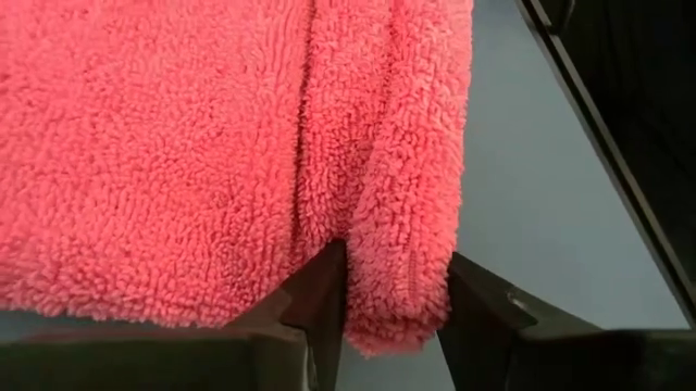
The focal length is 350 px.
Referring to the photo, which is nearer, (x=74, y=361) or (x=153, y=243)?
(x=74, y=361)

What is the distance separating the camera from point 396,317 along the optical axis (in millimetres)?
89

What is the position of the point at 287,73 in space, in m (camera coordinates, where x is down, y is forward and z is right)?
(-0.044, 0.124, -0.022)

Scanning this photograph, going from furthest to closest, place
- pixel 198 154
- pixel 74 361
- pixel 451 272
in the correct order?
pixel 198 154 → pixel 451 272 → pixel 74 361

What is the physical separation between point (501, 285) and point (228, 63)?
11.3 cm

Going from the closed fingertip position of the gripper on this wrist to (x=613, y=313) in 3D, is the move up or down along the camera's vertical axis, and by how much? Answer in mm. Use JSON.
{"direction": "down", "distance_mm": 31}

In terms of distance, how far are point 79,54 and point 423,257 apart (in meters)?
0.130

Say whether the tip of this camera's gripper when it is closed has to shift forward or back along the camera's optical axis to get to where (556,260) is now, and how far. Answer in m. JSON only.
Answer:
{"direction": "forward", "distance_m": 0.033}

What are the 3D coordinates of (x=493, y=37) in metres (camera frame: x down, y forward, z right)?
(-0.064, 0.139, 0.057)

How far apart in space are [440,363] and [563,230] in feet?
0.245

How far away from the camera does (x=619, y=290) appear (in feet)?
0.502

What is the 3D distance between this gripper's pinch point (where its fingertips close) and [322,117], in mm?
50

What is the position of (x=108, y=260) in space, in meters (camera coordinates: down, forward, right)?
(0.019, 0.106, -0.074)

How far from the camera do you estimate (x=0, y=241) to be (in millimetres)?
100

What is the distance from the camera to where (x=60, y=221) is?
0.105m

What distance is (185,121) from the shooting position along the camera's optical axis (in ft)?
0.393

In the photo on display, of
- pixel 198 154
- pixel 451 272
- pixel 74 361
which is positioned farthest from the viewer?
pixel 198 154

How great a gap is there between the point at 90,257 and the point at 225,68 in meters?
0.075

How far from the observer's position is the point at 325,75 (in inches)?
4.73

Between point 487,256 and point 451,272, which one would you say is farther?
point 487,256

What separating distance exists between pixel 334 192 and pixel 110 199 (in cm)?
7.1

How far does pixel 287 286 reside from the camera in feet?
0.248

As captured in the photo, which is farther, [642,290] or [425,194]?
[642,290]

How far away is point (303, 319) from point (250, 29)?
0.108m

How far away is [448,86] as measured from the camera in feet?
0.332

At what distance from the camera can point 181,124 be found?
0.119 metres

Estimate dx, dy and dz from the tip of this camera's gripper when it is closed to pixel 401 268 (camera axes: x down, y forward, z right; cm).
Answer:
(-0.1, -2.3, 0.2)
